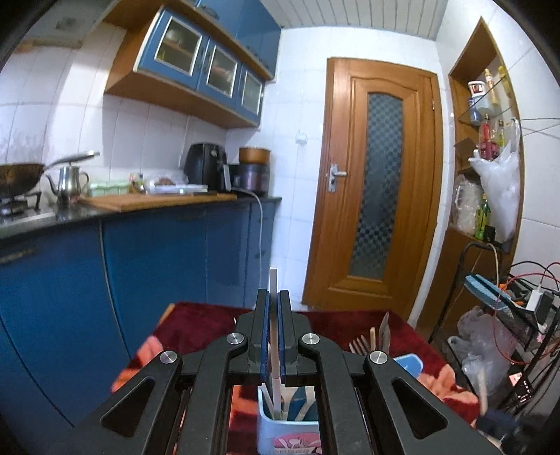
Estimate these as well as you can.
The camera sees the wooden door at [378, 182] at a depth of 1.2 m.
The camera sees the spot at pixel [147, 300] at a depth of 0.6 m.
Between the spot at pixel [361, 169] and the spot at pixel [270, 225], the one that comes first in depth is the spot at pixel [361, 169].
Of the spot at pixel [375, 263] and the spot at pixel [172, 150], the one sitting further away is the spot at pixel [375, 263].
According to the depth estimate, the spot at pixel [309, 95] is 1.3 m from the camera.
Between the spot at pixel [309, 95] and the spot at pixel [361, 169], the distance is 0.7 m.
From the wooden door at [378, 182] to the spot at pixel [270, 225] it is 0.8 m.
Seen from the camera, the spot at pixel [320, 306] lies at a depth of 1.5 m.
